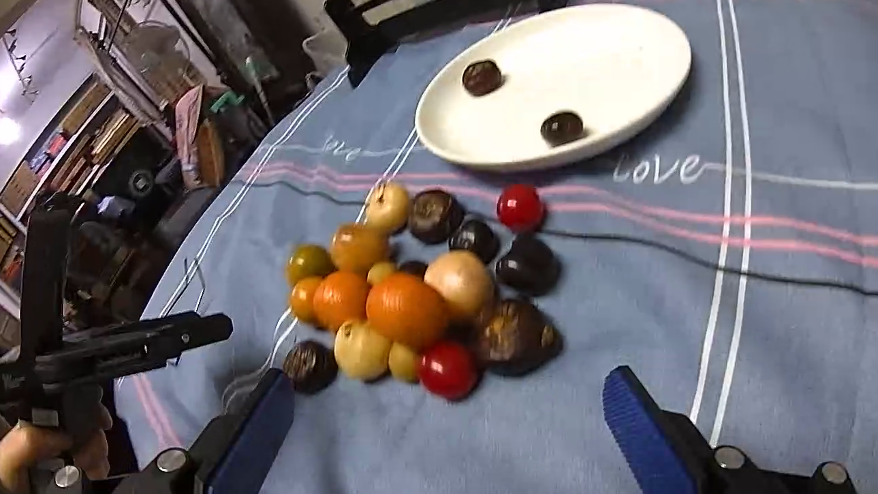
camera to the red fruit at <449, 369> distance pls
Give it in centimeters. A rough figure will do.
~21 cm
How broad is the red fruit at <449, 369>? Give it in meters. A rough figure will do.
~0.03 m
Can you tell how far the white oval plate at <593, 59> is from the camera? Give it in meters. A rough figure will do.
~0.36 m
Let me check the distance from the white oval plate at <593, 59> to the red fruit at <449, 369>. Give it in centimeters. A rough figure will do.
~32 cm
